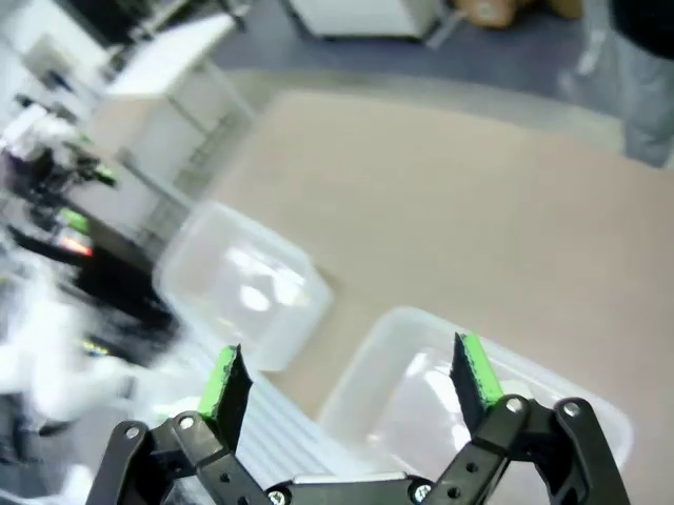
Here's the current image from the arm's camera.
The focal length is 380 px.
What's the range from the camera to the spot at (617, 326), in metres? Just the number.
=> 0.396
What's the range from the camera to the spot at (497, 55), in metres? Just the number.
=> 1.844
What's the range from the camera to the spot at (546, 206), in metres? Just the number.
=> 0.515
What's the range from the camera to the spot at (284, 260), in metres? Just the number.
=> 0.692
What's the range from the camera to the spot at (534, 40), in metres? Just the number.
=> 1.772
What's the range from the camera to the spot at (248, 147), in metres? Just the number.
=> 0.930
